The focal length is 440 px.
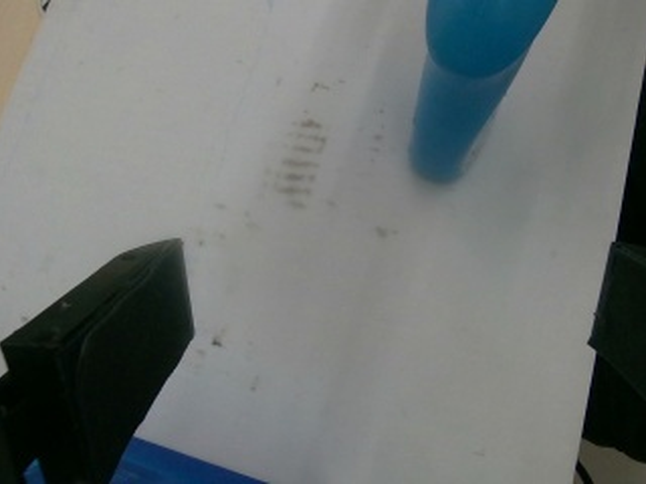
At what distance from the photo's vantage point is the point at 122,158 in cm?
36.6

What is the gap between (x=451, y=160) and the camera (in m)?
0.281

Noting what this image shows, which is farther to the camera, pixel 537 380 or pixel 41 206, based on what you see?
pixel 41 206

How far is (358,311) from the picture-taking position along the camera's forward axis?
313mm

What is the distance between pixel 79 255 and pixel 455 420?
1.007ft

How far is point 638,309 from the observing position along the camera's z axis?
0.247ft

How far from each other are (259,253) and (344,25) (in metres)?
0.201

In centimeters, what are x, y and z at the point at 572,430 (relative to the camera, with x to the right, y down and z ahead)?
(16.5, 12.5, 27.8)

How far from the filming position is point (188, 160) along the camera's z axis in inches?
14.04

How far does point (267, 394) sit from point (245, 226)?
12.4 cm

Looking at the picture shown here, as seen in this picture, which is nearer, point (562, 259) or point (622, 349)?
point (622, 349)

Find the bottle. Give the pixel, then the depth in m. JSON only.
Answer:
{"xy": [469, 81], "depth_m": 0.190}

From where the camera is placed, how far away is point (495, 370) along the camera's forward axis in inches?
11.51

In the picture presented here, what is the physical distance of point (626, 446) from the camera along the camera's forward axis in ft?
1.298

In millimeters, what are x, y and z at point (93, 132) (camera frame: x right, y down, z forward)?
(-190, -92, 374)

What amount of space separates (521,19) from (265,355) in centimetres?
25.5

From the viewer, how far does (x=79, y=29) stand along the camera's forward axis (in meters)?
0.397

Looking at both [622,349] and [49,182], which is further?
[49,182]
